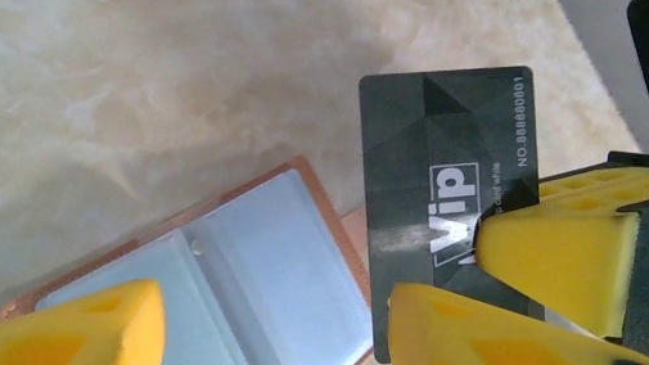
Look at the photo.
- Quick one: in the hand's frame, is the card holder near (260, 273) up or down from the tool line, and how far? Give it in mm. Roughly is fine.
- It's 91 millimetres down.
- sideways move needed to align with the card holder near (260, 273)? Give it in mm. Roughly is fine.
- It comes to 7 millimetres to the left.
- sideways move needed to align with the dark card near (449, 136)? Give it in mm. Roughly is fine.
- It comes to 51 millimetres to the right.
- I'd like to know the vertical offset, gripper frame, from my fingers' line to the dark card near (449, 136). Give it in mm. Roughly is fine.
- Just 3 millimetres up.
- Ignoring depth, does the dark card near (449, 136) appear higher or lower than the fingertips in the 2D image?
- In the 2D image, the dark card near (449, 136) appears higher than the fingertips.
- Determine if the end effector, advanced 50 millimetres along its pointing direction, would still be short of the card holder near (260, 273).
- yes
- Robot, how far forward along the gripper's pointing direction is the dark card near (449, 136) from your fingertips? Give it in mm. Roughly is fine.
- I'd say 63 millimetres.
